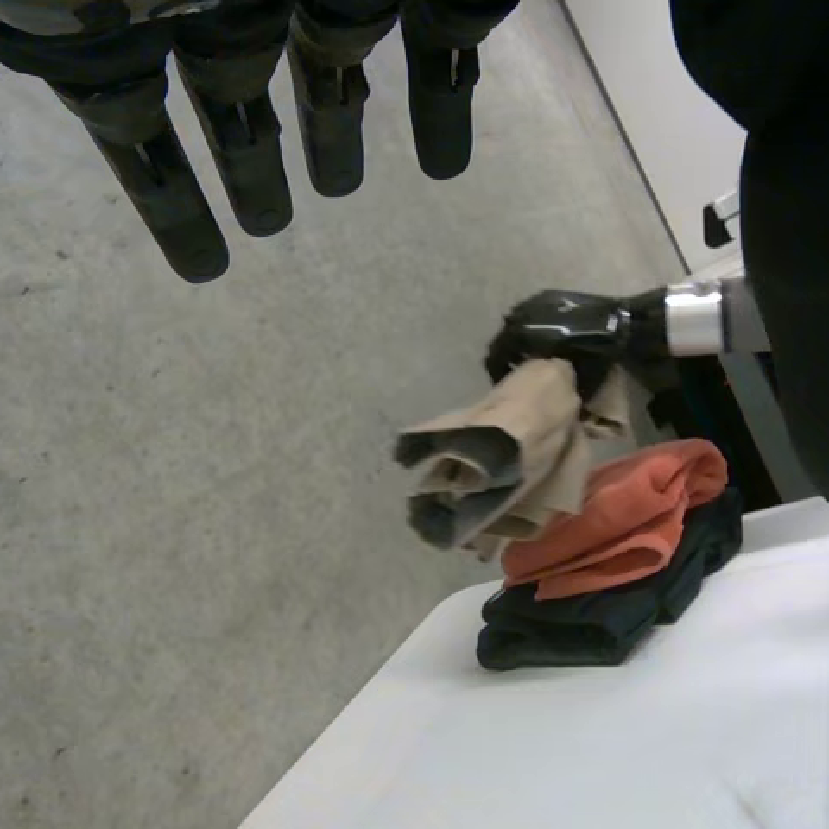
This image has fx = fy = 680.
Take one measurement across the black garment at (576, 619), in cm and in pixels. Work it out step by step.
Physical span: about 28.4 cm
Opposite edges: (480, 663), (740, 546)
Span in the image = sqrt((740 - 480)^2 + (663 - 546)^2) = 285 px
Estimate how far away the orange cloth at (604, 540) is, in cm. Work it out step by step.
Physical span: about 22.6 cm
Opposite edges: (539, 598), (712, 445)
Span in the image = sqrt((712 - 539)^2 + (598 - 445)^2) = 231 px
Depth = focal length * physical span / span in the image = 680 * 22.6 / 231 = 66.5 cm
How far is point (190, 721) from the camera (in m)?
0.66
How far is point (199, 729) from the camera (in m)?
0.66
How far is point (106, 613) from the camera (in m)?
0.63
